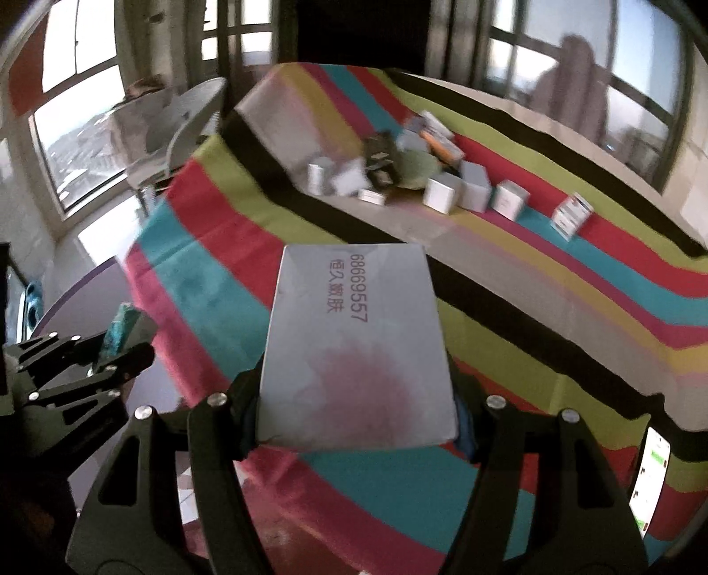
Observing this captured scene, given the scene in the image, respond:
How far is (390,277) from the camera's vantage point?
0.401ft

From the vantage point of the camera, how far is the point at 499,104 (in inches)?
14.19

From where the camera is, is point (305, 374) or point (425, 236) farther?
point (425, 236)

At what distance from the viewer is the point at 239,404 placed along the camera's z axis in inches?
3.10

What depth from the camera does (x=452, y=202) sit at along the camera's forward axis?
32.5cm

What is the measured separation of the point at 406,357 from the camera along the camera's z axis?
0.098 meters

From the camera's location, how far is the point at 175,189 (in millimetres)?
294

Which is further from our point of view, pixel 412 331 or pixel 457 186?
pixel 457 186

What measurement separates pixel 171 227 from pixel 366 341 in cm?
32.4

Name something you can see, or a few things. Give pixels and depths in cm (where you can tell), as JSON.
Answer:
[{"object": "white carton", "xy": [359, 350], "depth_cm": 9.9}, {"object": "striped cloth", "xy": [553, 310]}]

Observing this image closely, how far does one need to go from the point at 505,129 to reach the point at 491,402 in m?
0.471

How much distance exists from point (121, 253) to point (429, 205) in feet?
5.651

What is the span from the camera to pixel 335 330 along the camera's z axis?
105mm

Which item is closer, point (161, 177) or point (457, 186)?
point (457, 186)

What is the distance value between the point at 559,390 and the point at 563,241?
24.9 centimetres

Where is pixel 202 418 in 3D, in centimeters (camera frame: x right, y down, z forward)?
(-4.6, 4.2, 6.6)

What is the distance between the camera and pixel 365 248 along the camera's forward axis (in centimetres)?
13.2

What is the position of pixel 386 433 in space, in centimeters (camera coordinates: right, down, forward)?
(1.1, 5.0, 8.0)
